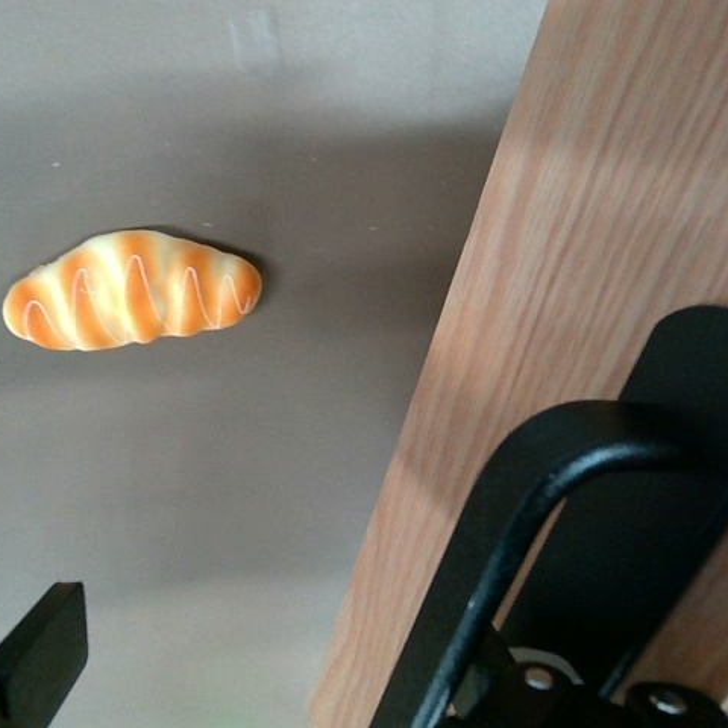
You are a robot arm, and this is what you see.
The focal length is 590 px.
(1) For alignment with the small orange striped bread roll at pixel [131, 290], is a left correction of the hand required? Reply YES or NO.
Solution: YES
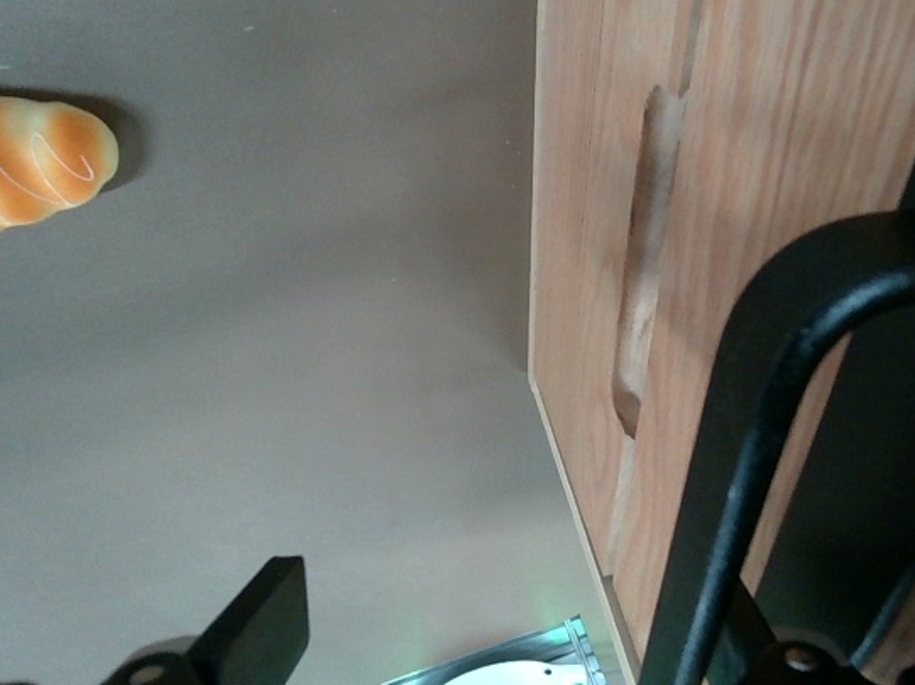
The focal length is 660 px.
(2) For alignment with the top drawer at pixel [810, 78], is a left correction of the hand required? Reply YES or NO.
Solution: NO
